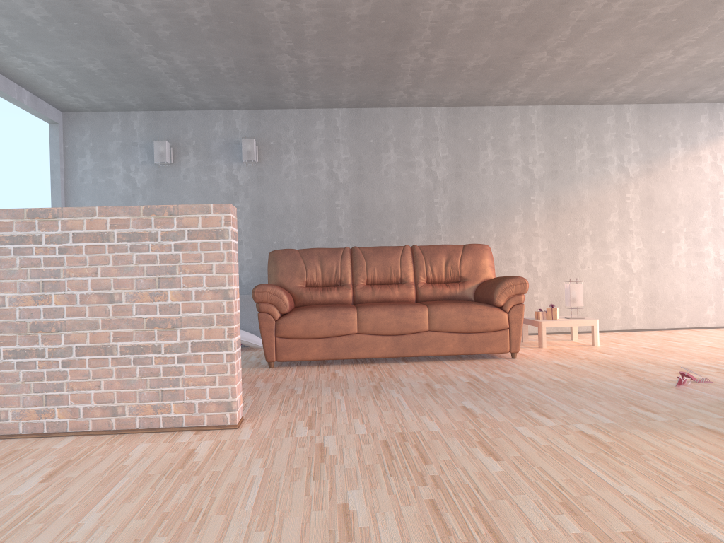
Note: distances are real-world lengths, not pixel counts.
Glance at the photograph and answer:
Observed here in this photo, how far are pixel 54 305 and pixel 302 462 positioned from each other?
1.42 meters

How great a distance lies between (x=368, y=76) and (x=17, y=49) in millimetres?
2792

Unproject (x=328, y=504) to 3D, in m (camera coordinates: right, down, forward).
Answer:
(-0.10, 0.72, 1.93)

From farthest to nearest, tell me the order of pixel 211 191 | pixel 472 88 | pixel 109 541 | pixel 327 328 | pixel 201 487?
pixel 211 191 > pixel 472 88 > pixel 327 328 > pixel 201 487 > pixel 109 541

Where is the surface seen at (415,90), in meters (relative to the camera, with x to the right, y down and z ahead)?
(0.52, -1.75, 6.08)

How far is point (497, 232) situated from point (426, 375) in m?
2.84

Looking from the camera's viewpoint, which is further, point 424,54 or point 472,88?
point 472,88

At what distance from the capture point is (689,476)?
6.84ft

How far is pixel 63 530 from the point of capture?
1.79 meters

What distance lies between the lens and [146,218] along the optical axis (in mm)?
2920

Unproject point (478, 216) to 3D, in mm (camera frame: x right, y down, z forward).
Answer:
(1245, -587, 6712)

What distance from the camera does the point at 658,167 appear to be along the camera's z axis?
269 inches

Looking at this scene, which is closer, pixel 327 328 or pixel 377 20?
pixel 377 20

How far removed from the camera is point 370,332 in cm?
488

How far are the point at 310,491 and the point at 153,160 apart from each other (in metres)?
5.24

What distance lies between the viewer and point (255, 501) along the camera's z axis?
1.98 m

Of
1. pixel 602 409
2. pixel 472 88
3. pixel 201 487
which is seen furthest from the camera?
pixel 472 88

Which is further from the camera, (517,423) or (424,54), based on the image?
(424,54)

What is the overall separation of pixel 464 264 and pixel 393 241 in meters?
1.19

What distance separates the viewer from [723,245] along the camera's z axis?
6.87 metres

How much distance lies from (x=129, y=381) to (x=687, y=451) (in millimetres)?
2380

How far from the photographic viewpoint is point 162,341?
2919mm

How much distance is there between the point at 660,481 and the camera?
6.71 ft
